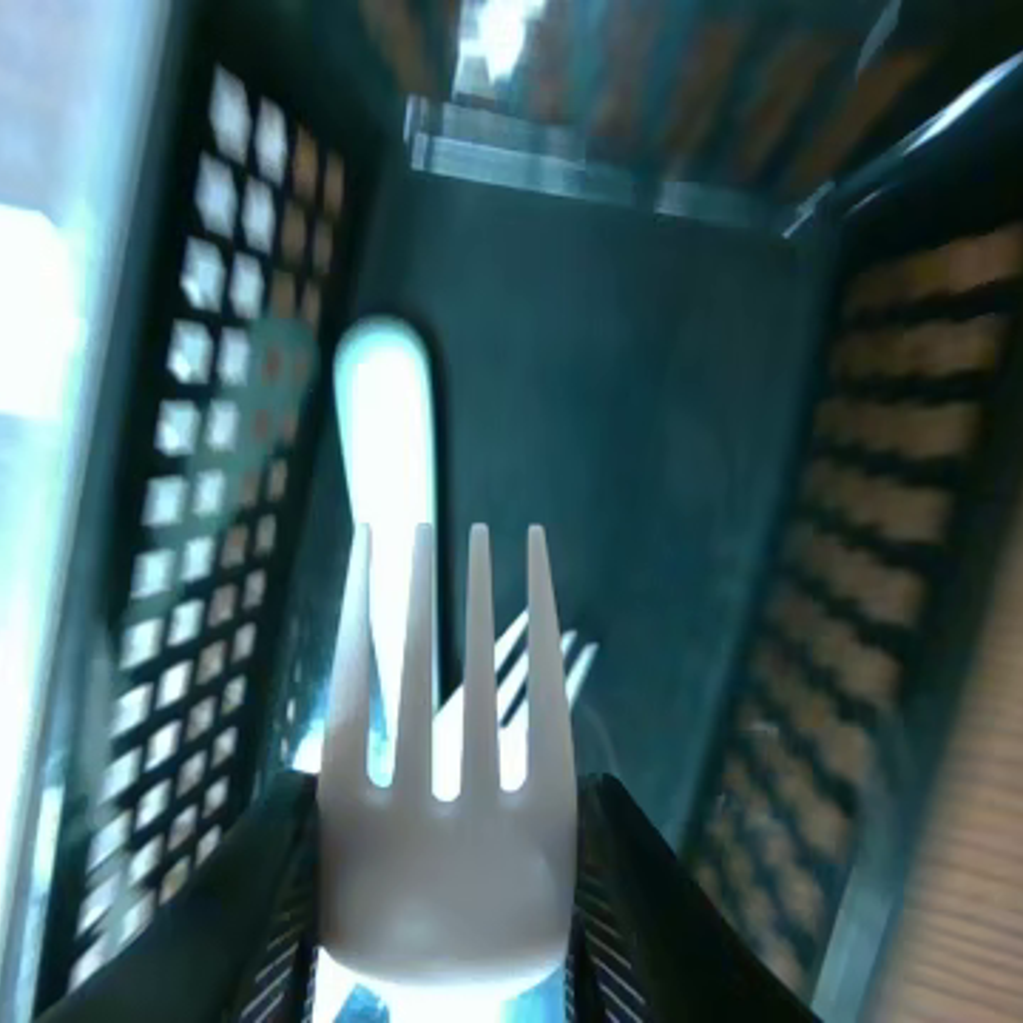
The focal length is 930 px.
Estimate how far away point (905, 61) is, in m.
0.184
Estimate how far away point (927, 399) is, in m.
0.146
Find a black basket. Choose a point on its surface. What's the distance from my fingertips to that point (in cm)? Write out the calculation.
Where the fingertips would meet: at (438, 846), depth ≈ 9.5 cm
Black basket: at (737, 279), depth ≈ 19.4 cm
Forward = object depth − fingertip depth = 19.4 − 9.5 = 9.9 cm
Right of the fingertips ≈ 6.3 cm
Down from the fingertips ≈ -8.3 cm
Total distance = √(forward² + right² + down²) = √(9.9² + 6.3² + (-8.3)²) = 14.4 cm
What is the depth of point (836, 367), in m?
0.189
